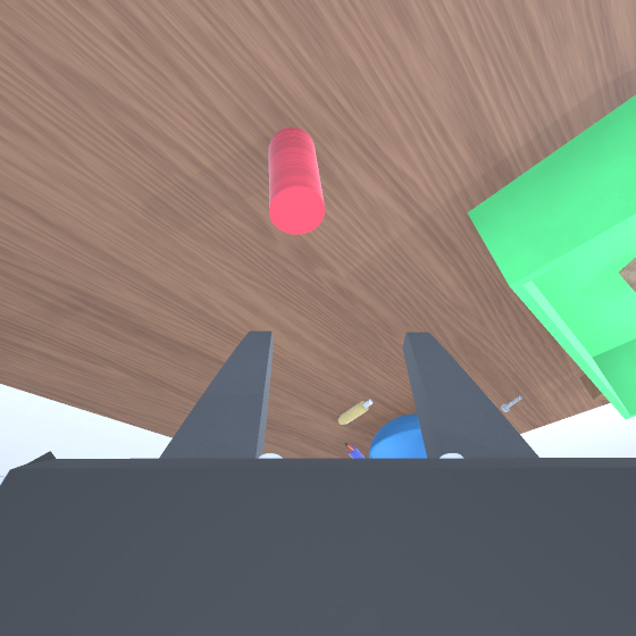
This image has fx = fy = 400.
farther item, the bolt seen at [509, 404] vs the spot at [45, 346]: The bolt seen at [509, 404].
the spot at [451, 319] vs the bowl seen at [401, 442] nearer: The spot at [451, 319].
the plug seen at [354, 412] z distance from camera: 42 cm.
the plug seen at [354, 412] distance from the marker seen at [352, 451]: 10 cm.
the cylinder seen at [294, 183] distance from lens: 16 cm.
